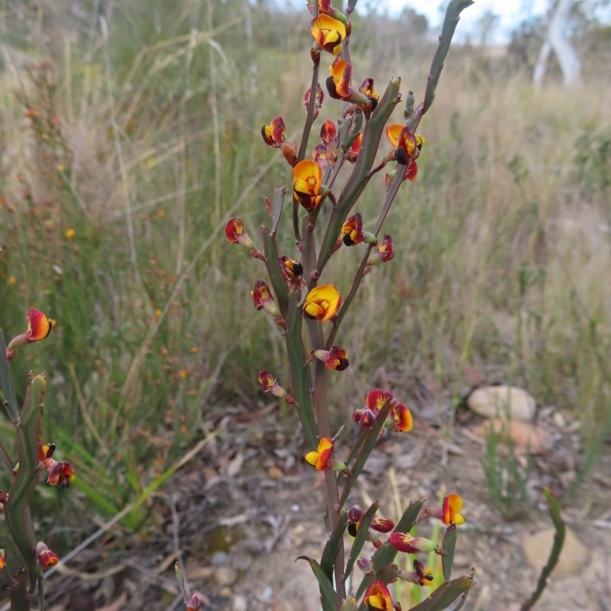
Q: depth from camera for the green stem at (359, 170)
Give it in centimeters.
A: 23.1
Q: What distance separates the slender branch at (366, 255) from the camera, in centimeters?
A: 24.5
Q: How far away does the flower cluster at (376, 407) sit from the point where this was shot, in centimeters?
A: 25.5
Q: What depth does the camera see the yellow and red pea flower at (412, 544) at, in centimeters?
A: 24.2
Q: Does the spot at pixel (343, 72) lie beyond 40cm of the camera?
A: No.
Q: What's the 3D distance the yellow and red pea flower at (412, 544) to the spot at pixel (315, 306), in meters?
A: 0.086
